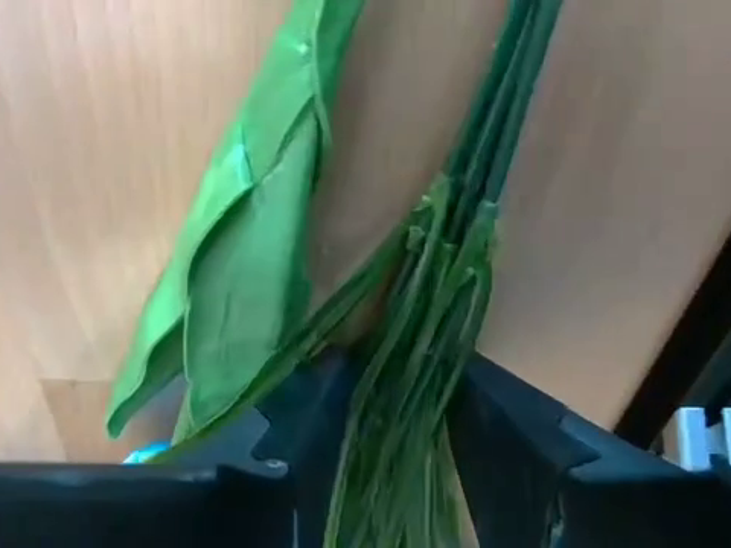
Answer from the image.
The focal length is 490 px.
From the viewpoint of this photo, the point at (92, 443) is 12.3 centimetres away.
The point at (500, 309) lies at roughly 10.9 centimetres from the camera.
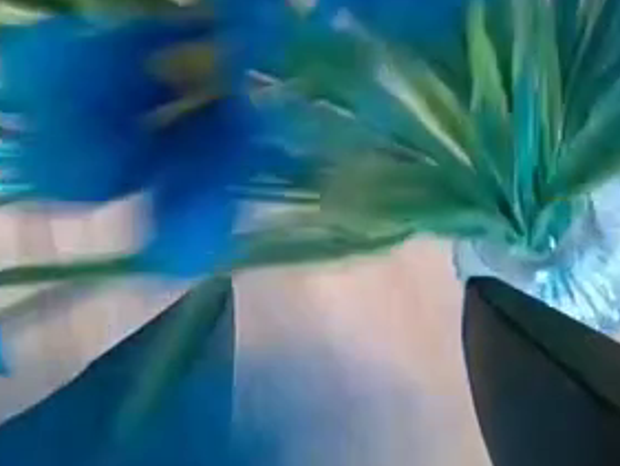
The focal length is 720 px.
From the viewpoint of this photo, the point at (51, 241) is 42.3 centimetres away.
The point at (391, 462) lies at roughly 30.8 centimetres from the camera.
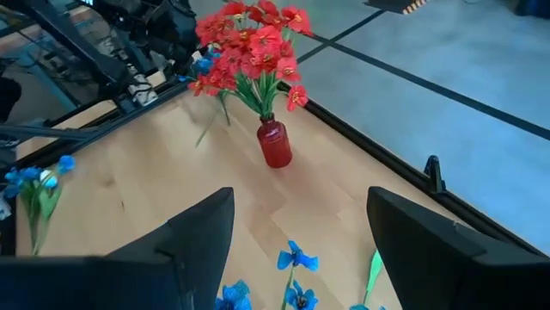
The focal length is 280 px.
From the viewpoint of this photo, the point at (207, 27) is 40.0 centimetres away.
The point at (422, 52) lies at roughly 216.0 centimetres from the camera.
